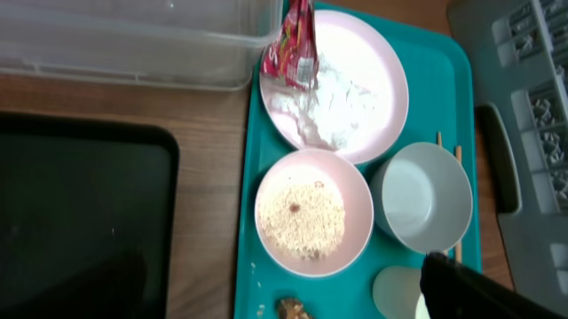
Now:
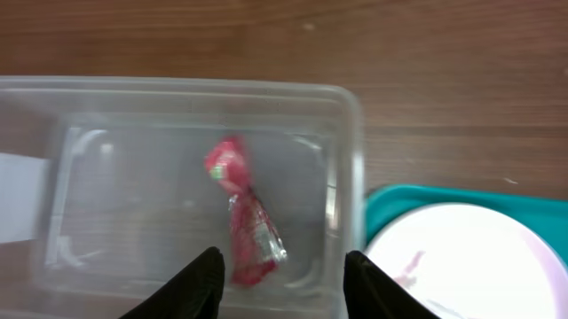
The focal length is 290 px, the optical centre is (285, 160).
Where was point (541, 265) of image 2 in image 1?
[383, 61]
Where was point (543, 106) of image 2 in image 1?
out of view
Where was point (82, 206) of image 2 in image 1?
out of view
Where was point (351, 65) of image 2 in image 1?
out of view
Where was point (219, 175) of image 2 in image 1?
out of view
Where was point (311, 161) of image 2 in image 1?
out of view
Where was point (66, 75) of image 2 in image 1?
out of view
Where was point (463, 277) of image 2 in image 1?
[337, 71]
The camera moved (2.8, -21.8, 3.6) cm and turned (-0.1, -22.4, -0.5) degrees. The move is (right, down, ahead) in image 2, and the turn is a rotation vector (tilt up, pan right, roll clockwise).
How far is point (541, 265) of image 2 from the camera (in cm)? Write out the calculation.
Same point in image 1: (383, 61)
Lens distortion: small
Corrected for the turn = (383, 61) rotated by (0.1, 22.4, 0.5) degrees = (539, 37)
Shift in y = 37 − 265 = -228 px
Pixels from centre = 37 − 160 = -123 px
Depth = (focal length × move down − pixels from centre × move ahead) / shift = (290 × (-21.8) − (-123) × 3.6) / (-228) = (-6322 − (-442.8)) / (-228) = -5879.2 / (-228) = 25.8 cm
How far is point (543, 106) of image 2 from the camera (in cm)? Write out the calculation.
Same point in image 1: out of view, so can't triangulate
Estimated depth ≈ 28.5 cm
